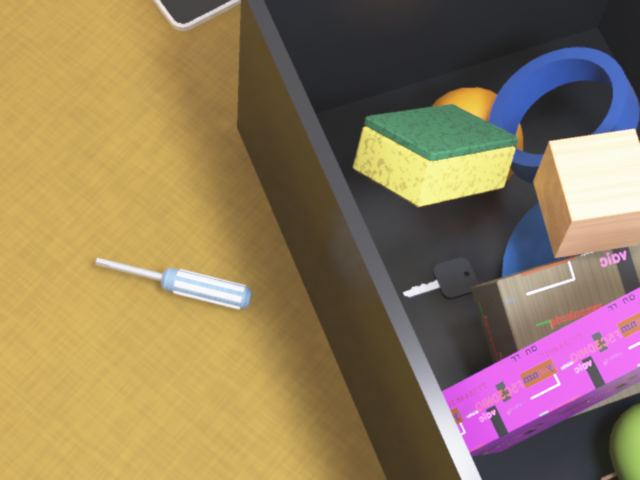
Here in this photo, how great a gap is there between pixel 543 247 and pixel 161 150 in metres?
0.279

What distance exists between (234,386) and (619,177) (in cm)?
28.8

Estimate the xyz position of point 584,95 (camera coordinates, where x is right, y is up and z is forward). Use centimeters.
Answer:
(19.7, 10.8, 104.3)

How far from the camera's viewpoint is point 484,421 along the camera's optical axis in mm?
773

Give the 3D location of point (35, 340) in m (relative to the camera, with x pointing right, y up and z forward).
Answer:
(-0.190, -0.067, 0.931)

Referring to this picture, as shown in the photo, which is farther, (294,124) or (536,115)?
(536,115)

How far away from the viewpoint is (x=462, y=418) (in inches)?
30.64

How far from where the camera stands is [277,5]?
87.6cm

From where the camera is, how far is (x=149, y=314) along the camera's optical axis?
94.5cm

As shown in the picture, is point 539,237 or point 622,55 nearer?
point 539,237

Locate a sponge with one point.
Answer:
(434,153)

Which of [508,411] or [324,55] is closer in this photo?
[508,411]

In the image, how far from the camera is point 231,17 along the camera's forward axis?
105.5cm

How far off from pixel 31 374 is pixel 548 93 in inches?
16.87

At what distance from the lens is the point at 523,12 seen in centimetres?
100.6

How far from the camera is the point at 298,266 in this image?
3.150 feet

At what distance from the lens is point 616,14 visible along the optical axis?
103.5 cm

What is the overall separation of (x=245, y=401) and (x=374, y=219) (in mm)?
162

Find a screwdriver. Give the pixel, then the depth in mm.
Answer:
[191,284], 940 mm
